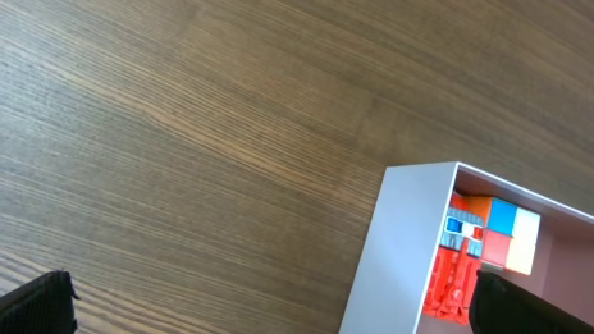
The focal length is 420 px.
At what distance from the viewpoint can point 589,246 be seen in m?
0.37

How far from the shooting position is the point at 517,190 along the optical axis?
0.965 ft

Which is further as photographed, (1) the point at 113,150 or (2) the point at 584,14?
(2) the point at 584,14

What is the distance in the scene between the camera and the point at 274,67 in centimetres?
33.5

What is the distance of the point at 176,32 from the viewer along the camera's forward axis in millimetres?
312

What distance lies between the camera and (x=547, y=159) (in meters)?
0.41

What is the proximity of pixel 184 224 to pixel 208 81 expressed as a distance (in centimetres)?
11.1

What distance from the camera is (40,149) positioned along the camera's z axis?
28.0 cm

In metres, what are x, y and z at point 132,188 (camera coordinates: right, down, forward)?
(-0.120, 0.016, 0.298)

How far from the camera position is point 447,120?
1.248 feet

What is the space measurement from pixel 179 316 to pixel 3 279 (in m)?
0.12

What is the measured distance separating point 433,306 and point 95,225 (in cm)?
24.3

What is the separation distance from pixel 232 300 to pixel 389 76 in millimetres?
227

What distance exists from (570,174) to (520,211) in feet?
0.42

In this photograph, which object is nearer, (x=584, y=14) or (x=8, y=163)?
(x=8, y=163)

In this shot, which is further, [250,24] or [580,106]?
[580,106]

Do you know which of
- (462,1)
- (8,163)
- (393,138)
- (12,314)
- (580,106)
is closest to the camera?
(12,314)

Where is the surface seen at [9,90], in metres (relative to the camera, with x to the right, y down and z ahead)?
(-0.201, -0.054, 0.276)

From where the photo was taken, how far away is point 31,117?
11.00 inches

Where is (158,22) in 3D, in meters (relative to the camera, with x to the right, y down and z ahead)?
(-0.107, -0.111, 0.309)

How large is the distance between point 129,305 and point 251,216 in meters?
0.11

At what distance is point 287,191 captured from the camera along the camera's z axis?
33.2 cm

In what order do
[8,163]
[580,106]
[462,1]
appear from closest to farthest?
[8,163] → [462,1] → [580,106]
